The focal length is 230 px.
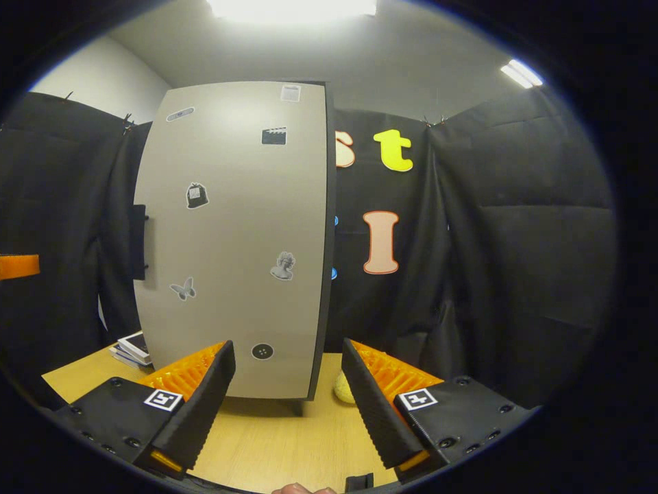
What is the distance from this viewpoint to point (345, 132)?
0.979 m

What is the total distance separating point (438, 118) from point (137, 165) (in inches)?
68.71

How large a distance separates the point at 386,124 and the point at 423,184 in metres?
0.434

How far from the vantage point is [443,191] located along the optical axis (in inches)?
37.62

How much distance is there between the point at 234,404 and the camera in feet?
1.568

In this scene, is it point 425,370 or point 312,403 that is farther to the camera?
point 425,370

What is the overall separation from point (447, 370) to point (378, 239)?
776 mm

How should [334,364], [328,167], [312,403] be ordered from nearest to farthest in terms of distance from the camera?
[328,167]
[312,403]
[334,364]

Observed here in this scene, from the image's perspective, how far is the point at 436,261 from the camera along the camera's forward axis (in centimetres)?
94.9

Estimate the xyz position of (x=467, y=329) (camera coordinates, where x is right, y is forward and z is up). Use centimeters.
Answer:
(61.0, 73.5, -38.0)

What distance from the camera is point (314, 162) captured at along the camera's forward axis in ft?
1.115

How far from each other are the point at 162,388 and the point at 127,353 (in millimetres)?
926

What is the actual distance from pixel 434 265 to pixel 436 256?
0.143 ft

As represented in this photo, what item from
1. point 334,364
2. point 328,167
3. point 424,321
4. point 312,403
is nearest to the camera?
point 328,167

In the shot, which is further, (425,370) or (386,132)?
(386,132)

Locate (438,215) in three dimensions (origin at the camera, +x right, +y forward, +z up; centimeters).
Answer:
(54.0, 96.4, 17.0)

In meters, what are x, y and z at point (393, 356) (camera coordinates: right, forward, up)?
(0.359, 0.961, -0.622)

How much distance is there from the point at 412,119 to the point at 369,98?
0.293 meters

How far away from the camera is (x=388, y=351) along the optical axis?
0.987 meters

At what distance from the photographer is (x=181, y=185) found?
0.941ft

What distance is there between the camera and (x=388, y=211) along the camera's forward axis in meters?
0.998

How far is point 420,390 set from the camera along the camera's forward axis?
0.240ft

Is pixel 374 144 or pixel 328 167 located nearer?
pixel 328 167
